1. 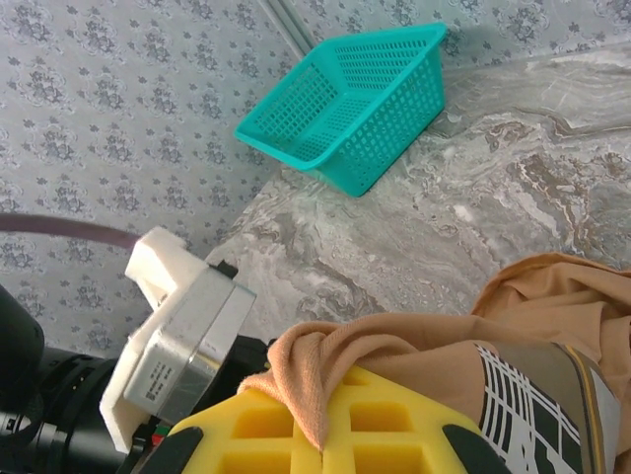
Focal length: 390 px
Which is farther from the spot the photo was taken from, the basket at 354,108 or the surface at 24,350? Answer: the basket at 354,108
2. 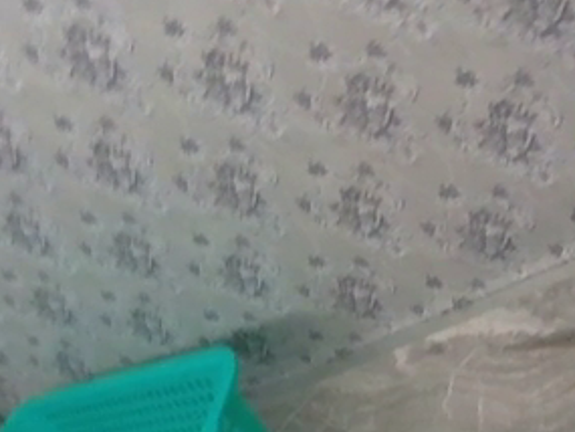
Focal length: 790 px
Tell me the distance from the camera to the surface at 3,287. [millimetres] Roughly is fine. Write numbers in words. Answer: six hundred sixty-six millimetres
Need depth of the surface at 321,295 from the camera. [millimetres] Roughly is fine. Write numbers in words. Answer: six hundred two millimetres
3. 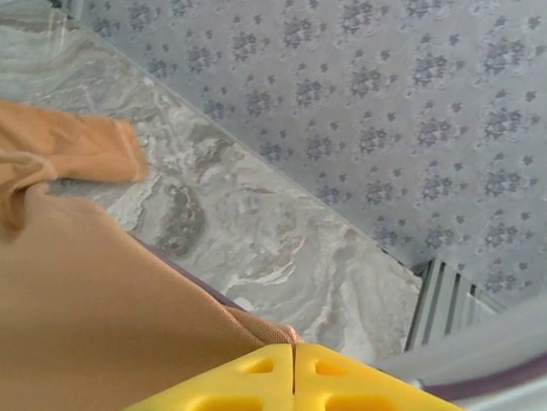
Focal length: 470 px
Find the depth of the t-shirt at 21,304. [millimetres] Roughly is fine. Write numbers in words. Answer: three hundred thirty-six millimetres
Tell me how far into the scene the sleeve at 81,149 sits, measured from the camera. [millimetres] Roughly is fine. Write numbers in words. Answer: five hundred twenty-two millimetres
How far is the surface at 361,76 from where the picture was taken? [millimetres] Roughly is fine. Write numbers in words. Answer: six hundred twenty-four millimetres
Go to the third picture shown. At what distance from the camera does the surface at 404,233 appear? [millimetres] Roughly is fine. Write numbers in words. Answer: seven hundred twenty-six millimetres
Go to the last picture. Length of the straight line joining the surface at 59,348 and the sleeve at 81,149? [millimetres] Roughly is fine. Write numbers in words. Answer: two hundred sixty-six millimetres
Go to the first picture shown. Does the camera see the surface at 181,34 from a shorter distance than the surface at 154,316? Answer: no
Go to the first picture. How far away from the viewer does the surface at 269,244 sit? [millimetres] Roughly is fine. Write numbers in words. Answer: six hundred nine millimetres
